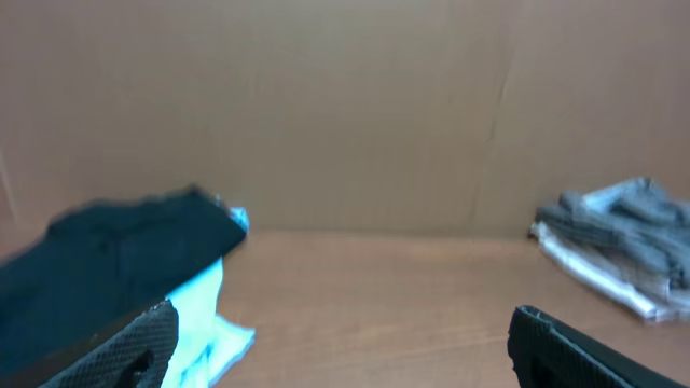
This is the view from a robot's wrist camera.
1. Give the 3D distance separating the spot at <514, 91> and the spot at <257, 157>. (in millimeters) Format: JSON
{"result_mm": 470}
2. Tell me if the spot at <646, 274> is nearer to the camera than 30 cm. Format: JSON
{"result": false}
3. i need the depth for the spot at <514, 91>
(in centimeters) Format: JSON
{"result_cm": 63}
